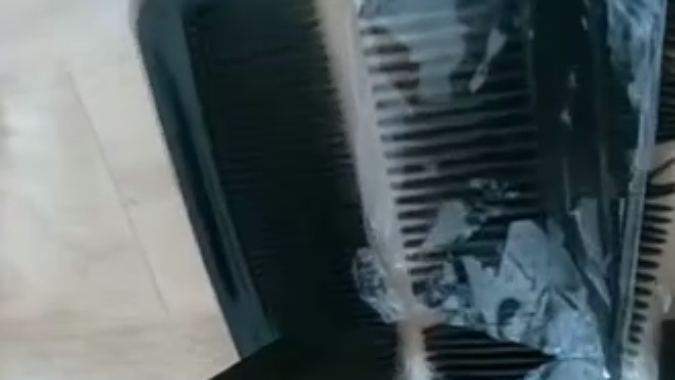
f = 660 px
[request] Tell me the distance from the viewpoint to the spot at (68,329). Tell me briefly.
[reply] It's 12.7 cm away.
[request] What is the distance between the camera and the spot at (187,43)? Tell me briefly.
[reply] 9.5 cm or so.
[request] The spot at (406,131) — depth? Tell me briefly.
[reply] Estimated at 9.0 cm.
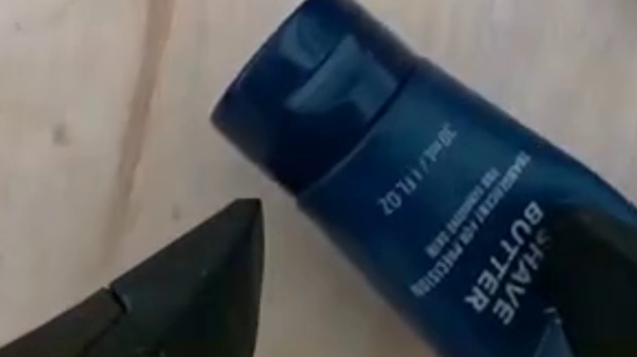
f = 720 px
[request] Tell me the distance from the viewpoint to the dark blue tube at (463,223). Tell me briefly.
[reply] It's 9.0 cm away.
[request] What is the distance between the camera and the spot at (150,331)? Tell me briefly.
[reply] 6.7 cm or so.
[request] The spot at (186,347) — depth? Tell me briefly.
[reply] Estimated at 7.1 cm.
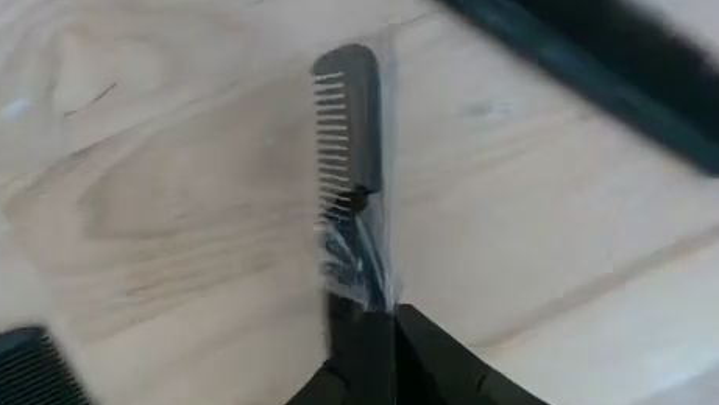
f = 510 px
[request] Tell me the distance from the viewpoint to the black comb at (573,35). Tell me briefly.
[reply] It's 14.9 cm away.
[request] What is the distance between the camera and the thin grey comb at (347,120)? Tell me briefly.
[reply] 13.9 cm or so.
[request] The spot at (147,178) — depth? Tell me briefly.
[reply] Estimated at 13.3 cm.
